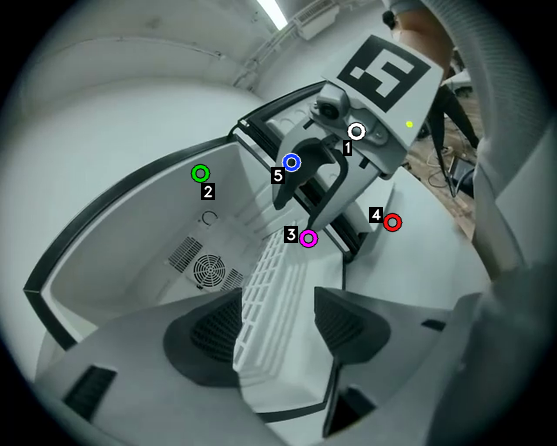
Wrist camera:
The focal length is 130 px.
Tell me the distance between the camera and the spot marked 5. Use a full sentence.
The estimated depth of the spot marked 5 from the camera is 139 mm.
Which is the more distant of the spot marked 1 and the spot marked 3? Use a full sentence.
Between the spot marked 1 and the spot marked 3, the greater distance from the camera belongs to the spot marked 3.
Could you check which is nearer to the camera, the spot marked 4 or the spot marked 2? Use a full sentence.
For the spot marked 4 versus the spot marked 2, closer to the camera is the spot marked 2.
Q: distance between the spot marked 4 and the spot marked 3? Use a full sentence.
Taking depth into account, the spot marked 4 and the spot marked 3 are 293 mm apart.
